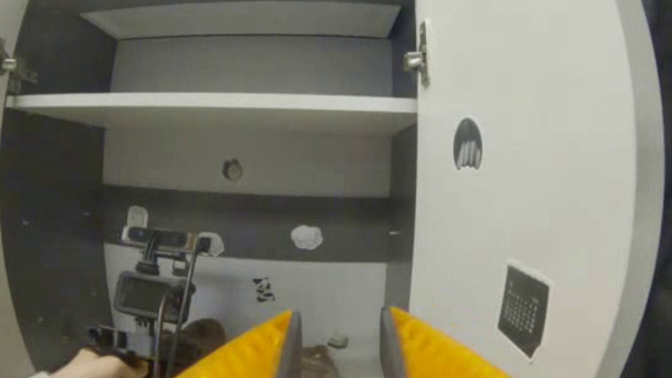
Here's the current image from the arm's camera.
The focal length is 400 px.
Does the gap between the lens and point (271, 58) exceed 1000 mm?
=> no
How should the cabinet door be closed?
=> Swing it slowly, keeping hands clear
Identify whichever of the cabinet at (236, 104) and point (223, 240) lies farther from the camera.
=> point (223, 240)
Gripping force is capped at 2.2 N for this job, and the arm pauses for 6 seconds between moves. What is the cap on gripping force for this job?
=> The gripping force is capped at 2.2 N.
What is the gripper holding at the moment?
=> Nothing, its jaws are empty
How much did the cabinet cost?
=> Can't tell from the photo
